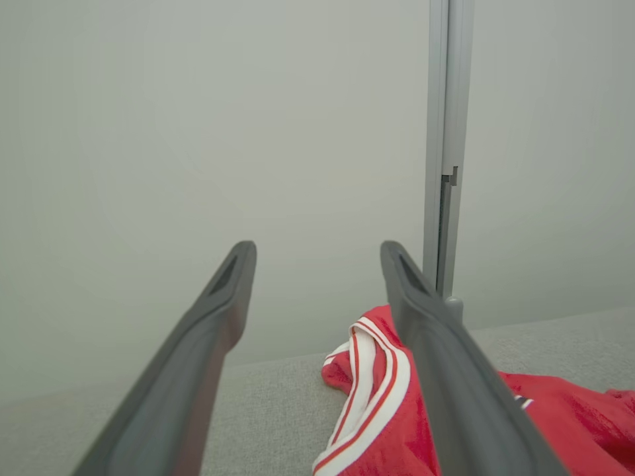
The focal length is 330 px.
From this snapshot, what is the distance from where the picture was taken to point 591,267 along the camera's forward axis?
623 mm

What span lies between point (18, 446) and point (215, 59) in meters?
0.499

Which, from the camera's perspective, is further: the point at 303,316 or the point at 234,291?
the point at 303,316

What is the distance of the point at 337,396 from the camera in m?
0.300

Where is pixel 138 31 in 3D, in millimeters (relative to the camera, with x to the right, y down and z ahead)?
(-255, -295, 453)

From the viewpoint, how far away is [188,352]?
68 millimetres

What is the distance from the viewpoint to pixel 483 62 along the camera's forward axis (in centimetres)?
49.1

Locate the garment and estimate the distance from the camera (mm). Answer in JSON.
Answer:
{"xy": [566, 424], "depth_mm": 185}

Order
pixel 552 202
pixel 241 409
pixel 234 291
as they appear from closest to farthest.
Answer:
pixel 234 291 → pixel 241 409 → pixel 552 202

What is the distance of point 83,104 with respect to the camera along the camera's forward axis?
0.479m

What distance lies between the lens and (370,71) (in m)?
0.487

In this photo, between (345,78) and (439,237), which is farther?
(439,237)

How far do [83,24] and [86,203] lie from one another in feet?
0.867

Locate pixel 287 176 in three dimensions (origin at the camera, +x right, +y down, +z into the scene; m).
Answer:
(-0.048, -0.100, 0.531)

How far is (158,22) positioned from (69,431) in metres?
0.508

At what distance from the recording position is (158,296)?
0.590 m

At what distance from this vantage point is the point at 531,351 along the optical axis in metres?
0.327

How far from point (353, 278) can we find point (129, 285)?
1.308 ft
